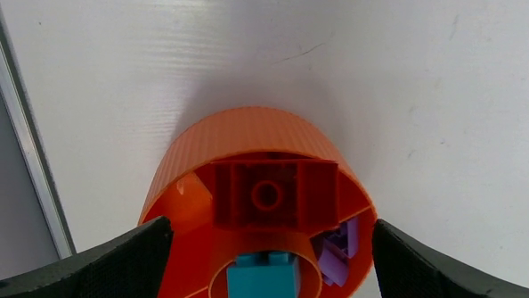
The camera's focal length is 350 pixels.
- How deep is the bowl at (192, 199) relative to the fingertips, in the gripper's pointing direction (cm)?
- 7.9 centimeters
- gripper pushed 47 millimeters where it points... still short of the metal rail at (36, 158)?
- yes
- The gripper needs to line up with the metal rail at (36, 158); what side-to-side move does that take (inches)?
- left 7.3 inches
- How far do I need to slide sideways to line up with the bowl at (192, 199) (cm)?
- left 6.5 centimeters
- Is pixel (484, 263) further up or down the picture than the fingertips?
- down
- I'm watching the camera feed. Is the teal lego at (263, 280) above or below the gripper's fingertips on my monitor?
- below
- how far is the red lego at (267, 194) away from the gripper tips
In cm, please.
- 1.4 centimeters
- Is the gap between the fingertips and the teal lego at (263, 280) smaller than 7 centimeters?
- yes
